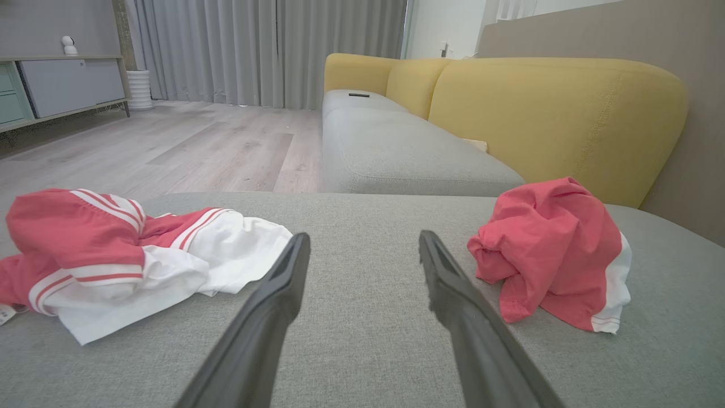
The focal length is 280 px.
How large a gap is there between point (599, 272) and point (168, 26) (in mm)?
4264

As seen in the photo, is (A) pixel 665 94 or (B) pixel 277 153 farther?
(B) pixel 277 153

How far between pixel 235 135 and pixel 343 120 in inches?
53.36

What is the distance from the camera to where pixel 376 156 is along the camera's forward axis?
2.537 feet

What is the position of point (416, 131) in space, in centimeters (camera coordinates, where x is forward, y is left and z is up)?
(108.9, -21.4, 33.6)

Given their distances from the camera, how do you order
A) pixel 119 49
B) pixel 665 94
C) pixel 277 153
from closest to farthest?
pixel 665 94 → pixel 277 153 → pixel 119 49

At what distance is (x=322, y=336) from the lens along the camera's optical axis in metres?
0.229

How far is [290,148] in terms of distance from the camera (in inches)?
79.67

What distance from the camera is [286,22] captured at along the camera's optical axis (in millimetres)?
3163

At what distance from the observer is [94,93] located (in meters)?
1.973

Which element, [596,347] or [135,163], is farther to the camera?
[135,163]

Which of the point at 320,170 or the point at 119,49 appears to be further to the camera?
the point at 119,49

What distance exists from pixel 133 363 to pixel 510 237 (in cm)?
32.2

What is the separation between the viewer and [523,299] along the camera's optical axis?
247 millimetres

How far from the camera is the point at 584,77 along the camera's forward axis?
0.699 meters

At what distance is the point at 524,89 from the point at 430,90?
0.872 meters

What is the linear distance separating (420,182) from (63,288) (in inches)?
25.94

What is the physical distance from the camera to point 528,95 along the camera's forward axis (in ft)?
2.872

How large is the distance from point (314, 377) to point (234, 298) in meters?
0.107

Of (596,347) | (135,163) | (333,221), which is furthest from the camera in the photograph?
(135,163)

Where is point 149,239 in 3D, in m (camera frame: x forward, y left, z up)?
(0.268, 0.210, -0.023)

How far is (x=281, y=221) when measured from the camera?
37.8cm

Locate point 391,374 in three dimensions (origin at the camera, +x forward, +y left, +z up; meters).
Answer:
(0.207, -0.022, -0.120)
